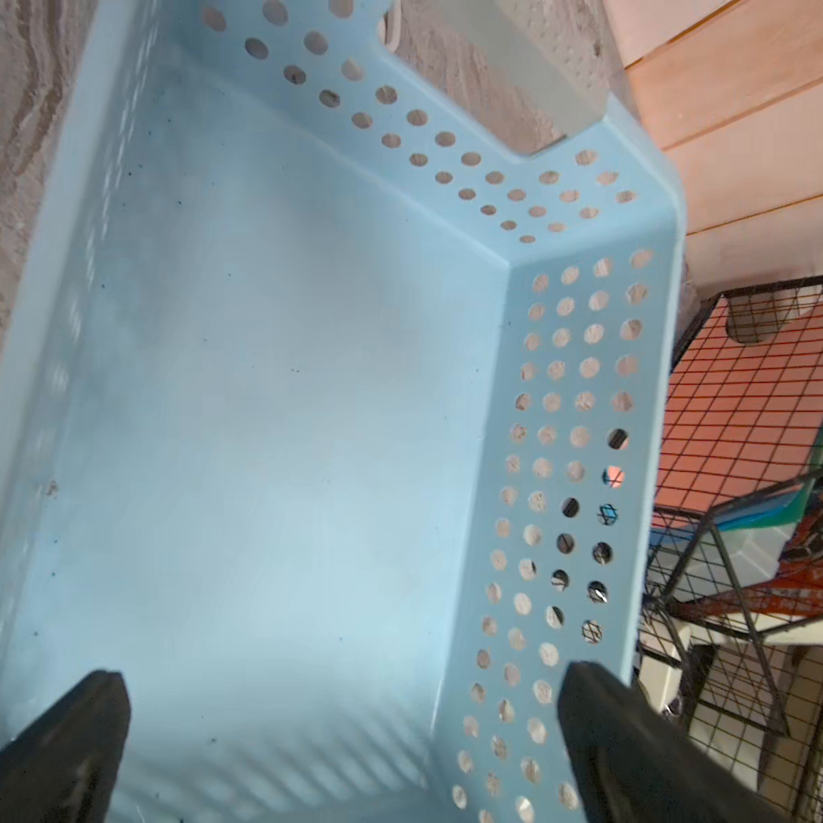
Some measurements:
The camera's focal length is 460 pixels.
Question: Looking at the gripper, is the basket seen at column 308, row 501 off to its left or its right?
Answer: left

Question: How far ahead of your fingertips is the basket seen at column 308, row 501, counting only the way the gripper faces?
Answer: 9.8 cm

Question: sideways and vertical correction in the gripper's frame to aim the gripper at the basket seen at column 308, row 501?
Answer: left by 1.5 cm, down by 2.9 cm

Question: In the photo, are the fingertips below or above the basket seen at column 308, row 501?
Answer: below

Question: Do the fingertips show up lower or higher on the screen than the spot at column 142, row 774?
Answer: higher

